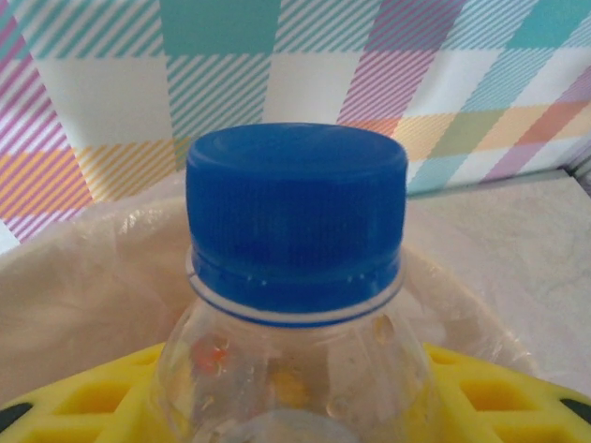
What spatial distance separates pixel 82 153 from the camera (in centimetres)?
32.9

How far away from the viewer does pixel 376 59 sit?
13.84 inches

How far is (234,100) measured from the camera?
337 mm

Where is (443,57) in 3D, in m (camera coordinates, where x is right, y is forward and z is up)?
(0.152, 0.379, 0.169)

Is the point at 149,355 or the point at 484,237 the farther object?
the point at 484,237

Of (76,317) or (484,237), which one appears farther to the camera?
(484,237)

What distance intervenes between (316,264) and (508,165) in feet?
2.31

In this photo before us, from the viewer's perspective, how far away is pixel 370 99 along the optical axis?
0.40 meters

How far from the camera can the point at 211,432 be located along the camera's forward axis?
0.06m

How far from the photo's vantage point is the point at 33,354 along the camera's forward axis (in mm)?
170

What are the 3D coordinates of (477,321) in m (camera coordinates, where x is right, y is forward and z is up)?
(0.079, 0.160, -0.044)

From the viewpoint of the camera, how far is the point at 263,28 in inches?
11.29

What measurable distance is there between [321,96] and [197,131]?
0.420 ft

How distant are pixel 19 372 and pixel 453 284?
8.02 inches

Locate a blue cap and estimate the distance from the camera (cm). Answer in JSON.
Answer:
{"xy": [296, 217], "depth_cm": 6.0}

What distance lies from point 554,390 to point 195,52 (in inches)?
11.82

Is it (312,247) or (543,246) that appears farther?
(543,246)

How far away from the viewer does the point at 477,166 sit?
0.61 metres
